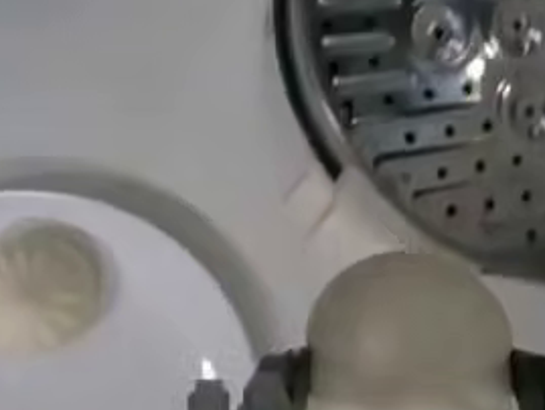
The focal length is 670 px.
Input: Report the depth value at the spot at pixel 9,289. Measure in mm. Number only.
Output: 445
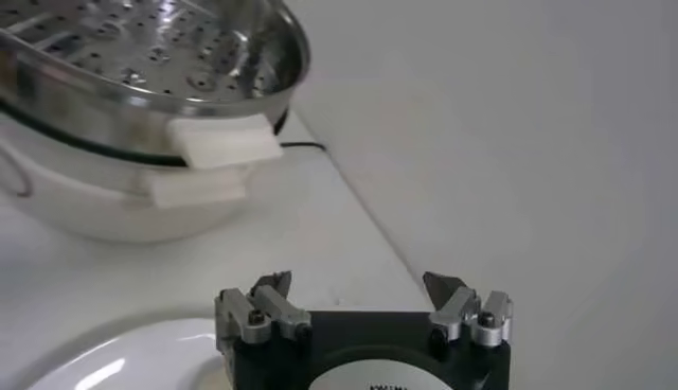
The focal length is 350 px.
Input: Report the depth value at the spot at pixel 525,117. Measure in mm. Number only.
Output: 394
